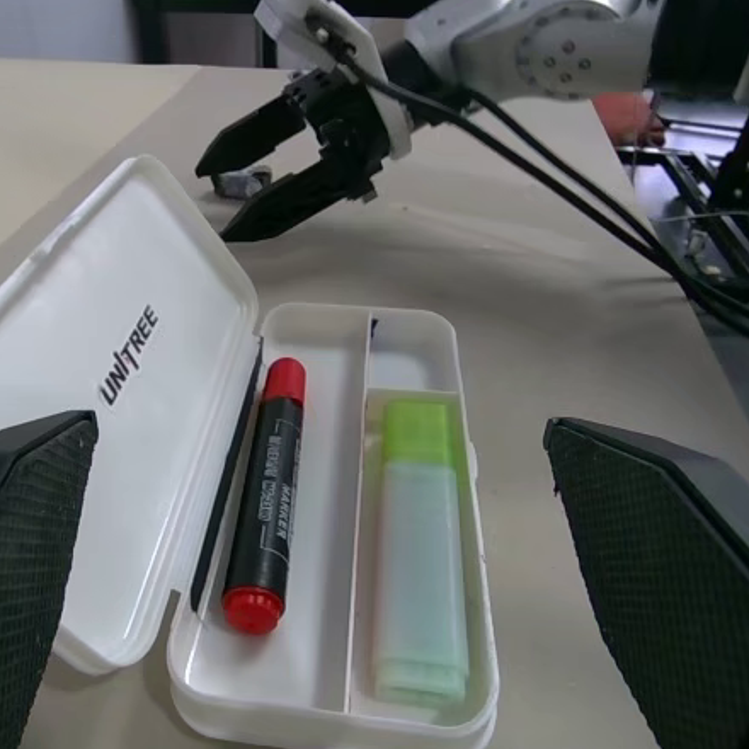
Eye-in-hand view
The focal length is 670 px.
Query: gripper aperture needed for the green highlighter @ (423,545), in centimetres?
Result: 2.5 cm.
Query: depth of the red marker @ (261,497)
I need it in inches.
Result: 8.2 in.
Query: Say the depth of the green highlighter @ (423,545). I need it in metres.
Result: 0.199 m.
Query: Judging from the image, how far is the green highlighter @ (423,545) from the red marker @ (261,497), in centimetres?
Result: 5.1 cm.
